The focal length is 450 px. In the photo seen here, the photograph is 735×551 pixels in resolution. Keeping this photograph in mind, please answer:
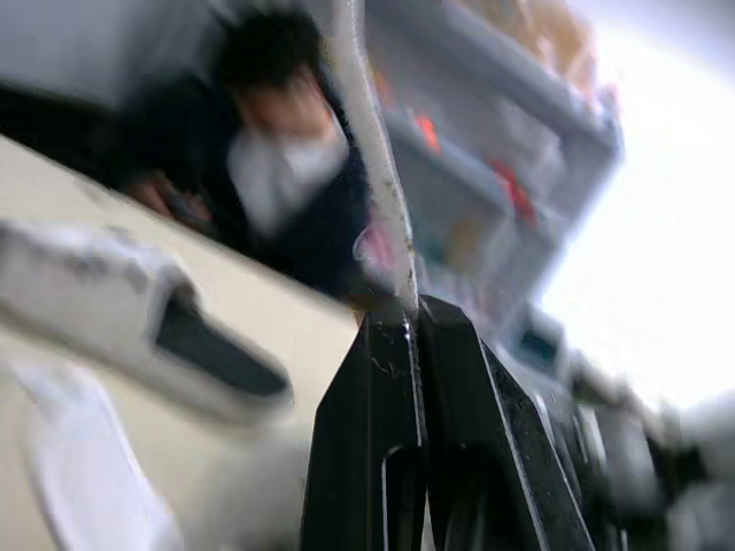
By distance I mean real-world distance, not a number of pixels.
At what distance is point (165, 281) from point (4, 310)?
4.17 inches

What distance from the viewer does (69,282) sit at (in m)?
0.30

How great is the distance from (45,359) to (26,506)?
10.9 centimetres

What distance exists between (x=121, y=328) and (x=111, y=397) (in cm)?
4.6

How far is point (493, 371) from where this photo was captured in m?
0.07

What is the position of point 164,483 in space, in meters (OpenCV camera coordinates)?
(-0.118, 0.120, 0.258)

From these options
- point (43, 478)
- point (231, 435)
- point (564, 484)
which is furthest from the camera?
point (231, 435)

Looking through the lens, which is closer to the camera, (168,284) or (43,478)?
(43,478)

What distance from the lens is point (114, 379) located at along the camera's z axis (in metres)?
0.31

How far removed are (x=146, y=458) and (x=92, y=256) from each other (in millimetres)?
139

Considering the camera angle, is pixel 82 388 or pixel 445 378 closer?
pixel 445 378

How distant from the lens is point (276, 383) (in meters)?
0.38

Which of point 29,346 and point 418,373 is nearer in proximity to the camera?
point 418,373

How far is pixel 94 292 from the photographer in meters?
0.30

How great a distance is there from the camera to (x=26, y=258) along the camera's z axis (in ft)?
0.98

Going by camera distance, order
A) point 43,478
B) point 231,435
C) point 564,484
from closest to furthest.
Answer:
point 564,484 → point 43,478 → point 231,435

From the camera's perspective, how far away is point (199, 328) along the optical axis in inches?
14.99

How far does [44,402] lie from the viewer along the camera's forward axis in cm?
25.8

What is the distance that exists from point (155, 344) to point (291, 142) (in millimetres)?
695

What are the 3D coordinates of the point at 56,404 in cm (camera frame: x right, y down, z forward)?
(-18.2, 7.5, 26.1)

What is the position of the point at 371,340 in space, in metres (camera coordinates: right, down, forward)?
(0.000, 0.010, 0.072)

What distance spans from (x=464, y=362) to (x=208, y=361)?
314mm

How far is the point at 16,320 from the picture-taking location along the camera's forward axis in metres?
0.30
